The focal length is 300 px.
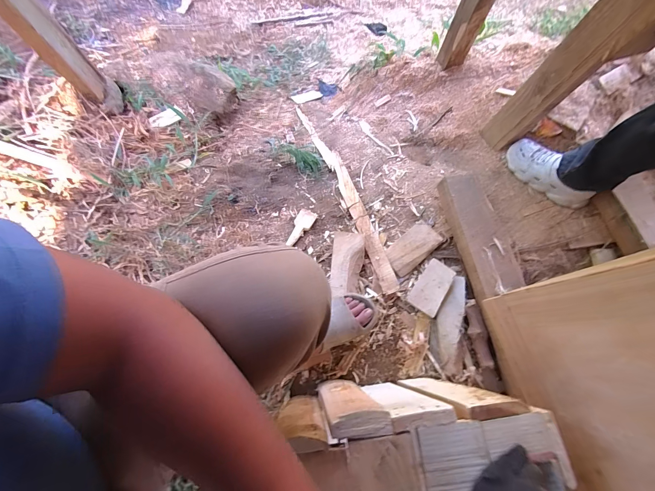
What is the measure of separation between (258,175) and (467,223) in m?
0.667

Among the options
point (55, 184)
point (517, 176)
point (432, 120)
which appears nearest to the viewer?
point (55, 184)

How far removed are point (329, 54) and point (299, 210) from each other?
1022mm

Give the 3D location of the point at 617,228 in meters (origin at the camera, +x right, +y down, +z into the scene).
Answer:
(0.849, -0.051, 0.868)

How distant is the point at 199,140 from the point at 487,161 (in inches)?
39.50

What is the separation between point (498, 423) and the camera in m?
0.413

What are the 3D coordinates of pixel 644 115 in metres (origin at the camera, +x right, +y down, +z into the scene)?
(0.784, -0.321, 0.734)

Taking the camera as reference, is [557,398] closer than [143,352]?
No

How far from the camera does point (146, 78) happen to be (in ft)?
3.455

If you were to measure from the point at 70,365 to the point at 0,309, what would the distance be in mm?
56

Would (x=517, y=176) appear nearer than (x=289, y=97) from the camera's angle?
Yes

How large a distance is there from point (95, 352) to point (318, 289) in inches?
7.43

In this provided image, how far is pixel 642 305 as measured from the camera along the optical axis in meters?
0.414

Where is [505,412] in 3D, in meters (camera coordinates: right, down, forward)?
(0.247, 0.232, 0.413)

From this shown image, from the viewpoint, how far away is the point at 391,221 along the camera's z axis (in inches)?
37.22

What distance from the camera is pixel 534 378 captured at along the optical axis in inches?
26.49

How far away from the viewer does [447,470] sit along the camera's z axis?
0.393 m

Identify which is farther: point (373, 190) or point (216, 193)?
point (373, 190)

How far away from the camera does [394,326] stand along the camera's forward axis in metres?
0.815

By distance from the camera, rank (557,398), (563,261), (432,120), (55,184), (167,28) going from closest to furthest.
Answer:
(557,398) < (55,184) < (563,261) < (432,120) < (167,28)

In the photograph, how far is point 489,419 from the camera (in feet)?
1.354

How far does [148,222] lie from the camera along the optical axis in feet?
2.629

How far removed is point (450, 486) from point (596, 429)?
373 millimetres
